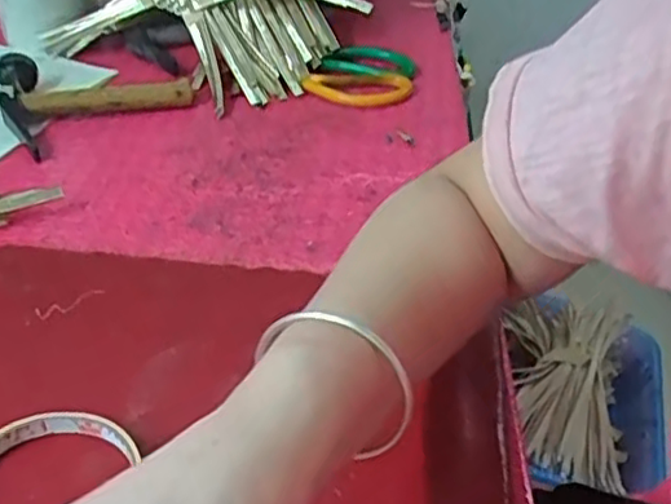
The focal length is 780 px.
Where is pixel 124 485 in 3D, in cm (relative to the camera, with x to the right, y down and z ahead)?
(-4.9, 5.5, 18.2)

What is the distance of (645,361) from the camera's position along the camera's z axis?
123.4 cm

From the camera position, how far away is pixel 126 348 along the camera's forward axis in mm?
406

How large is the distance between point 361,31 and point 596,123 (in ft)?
1.627

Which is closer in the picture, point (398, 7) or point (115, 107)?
point (115, 107)

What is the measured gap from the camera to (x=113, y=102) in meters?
0.652

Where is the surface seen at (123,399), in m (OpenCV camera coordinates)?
(-0.104, 0.072, 0.378)

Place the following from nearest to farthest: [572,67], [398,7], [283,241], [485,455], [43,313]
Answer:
[572,67]
[485,455]
[43,313]
[283,241]
[398,7]

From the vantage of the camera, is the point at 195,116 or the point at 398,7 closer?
the point at 195,116

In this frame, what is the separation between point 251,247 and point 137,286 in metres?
0.091

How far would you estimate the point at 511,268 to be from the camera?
345 millimetres

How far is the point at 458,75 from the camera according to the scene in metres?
0.733

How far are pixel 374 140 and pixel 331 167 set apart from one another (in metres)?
0.051

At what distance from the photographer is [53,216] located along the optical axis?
1.764 ft

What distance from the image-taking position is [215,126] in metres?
0.637

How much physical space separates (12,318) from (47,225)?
0.116m

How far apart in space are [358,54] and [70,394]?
1.528 ft

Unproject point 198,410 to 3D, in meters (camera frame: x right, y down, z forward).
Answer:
(-0.069, 0.079, 0.388)

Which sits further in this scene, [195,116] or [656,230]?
[195,116]

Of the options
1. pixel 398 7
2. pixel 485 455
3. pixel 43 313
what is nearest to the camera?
pixel 485 455

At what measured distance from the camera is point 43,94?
641 millimetres

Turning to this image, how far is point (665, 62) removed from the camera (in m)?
0.259

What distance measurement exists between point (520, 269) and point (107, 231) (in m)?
0.293
